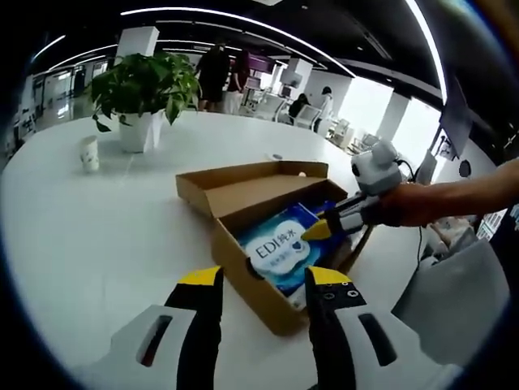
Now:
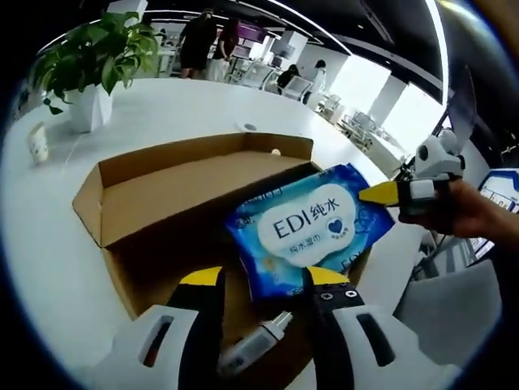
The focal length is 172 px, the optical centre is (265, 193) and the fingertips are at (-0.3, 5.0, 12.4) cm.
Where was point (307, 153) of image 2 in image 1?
[324, 174]
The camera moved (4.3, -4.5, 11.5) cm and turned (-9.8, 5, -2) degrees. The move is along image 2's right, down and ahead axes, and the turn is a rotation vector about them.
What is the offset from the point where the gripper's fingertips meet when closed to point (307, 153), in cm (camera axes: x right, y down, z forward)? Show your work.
Same point in image 1: (324, 174)
Lens distortion: small
Without the rotation = (324, 174) rotated by (9.8, -5, 2) degrees = (310, 146)
Parallax in y = 146 - 153 = -7 px, too small to triangulate
Depth ~ 28.2 cm
Right of the camera ~ 7.2 cm
Down from the camera ~ -6.8 cm
Offset = (right, down, depth) - fingertips = (7.2, -6.8, 28.2) - (-0.3, 5.0, 12.4) = (7.5, -11.8, 15.8) cm
Would the fingertips close on that exact spot? no
